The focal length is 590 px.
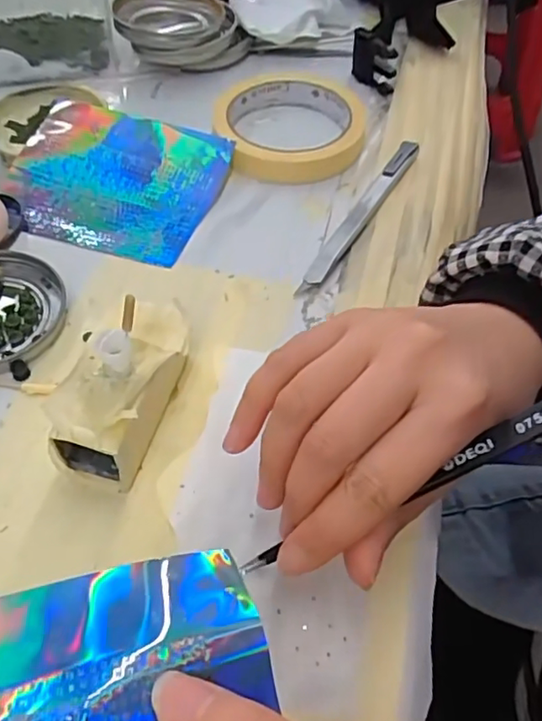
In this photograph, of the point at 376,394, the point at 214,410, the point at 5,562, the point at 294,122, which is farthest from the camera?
the point at 294,122

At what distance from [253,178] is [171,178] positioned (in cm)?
5.2

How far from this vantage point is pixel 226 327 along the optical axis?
0.308 metres

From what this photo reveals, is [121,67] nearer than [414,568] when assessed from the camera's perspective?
No

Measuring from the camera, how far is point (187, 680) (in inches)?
5.57

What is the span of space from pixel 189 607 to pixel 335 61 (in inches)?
17.34

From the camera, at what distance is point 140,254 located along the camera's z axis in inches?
13.46

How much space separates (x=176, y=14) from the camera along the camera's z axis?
1.581 ft

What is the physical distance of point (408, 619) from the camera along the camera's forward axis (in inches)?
8.57

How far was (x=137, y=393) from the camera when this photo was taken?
0.783 ft

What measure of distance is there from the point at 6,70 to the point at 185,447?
33.7 centimetres

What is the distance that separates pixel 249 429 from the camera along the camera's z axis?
0.718 ft

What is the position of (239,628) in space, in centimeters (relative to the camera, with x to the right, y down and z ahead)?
(-1.0, 7.9, 16.2)

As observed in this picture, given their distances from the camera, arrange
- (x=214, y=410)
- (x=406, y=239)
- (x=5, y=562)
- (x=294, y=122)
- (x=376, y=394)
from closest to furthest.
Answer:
(x=376, y=394), (x=5, y=562), (x=214, y=410), (x=406, y=239), (x=294, y=122)

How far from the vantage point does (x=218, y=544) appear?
231 mm

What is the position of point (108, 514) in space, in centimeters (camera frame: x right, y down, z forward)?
(-6.9, 6.6, 23.7)

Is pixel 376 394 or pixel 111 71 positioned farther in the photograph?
pixel 111 71

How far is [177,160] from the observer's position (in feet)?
1.247

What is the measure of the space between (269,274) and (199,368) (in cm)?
7.5

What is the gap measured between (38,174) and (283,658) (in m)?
0.315

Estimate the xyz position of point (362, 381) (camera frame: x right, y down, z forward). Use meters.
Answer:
(0.030, 0.009, 0.198)

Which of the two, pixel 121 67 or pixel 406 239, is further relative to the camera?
pixel 121 67

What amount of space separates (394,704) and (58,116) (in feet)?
1.273
